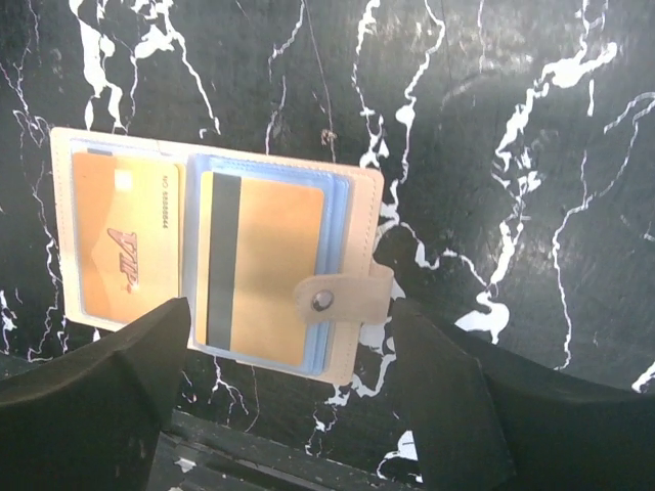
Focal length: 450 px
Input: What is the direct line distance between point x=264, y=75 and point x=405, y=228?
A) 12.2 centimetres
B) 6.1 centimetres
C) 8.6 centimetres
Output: C)
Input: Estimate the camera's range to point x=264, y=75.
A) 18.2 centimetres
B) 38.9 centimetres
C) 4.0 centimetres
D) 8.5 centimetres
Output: A)
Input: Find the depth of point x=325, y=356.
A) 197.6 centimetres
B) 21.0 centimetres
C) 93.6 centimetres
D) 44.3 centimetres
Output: B)
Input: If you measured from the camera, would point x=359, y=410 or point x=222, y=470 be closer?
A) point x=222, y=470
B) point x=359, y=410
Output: B)
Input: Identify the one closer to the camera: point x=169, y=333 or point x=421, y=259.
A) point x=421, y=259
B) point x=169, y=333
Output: B)
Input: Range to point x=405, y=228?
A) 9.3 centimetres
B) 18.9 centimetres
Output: B)
